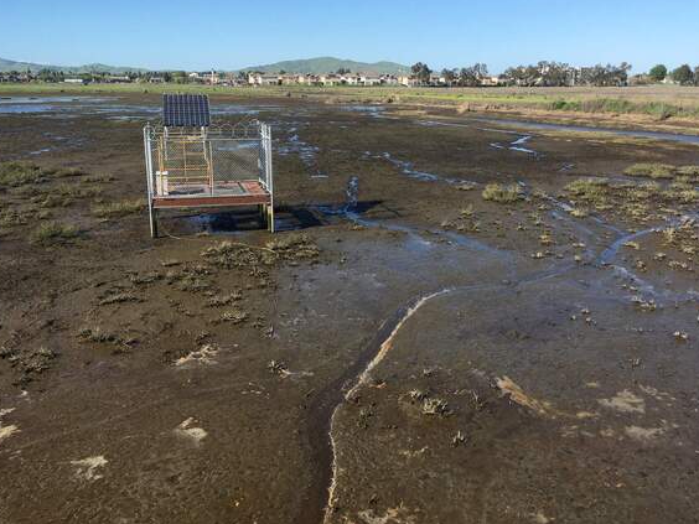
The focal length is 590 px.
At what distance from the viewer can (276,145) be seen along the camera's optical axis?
121ft

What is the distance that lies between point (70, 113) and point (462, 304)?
209ft

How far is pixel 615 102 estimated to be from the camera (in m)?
67.7

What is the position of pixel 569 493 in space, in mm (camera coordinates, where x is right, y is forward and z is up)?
(2321, 6216, -2443)

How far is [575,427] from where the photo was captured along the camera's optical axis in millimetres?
7432

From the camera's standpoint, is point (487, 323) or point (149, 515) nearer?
point (149, 515)

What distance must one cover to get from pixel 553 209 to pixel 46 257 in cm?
1553

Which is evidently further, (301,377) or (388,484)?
(301,377)

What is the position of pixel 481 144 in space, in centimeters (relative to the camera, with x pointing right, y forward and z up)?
(911, 4024, 812)

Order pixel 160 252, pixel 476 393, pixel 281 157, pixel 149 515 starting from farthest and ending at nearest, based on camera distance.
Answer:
pixel 281 157, pixel 160 252, pixel 476 393, pixel 149 515

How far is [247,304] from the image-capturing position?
11.1 meters

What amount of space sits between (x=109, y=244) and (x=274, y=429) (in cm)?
942

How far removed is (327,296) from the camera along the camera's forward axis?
11586mm

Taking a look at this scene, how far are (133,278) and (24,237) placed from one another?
5.06 m

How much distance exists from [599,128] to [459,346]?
172ft

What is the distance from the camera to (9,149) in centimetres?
3329

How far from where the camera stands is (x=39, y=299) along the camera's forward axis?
1109cm

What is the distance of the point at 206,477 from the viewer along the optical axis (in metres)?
6.34

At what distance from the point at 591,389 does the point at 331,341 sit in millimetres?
3997

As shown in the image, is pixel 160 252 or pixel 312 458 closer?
pixel 312 458

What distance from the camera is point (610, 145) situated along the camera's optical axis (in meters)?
40.6

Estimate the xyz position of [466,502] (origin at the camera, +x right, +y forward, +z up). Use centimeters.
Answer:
(120, 607, -247)

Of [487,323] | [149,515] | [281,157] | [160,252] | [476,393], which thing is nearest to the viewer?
[149,515]
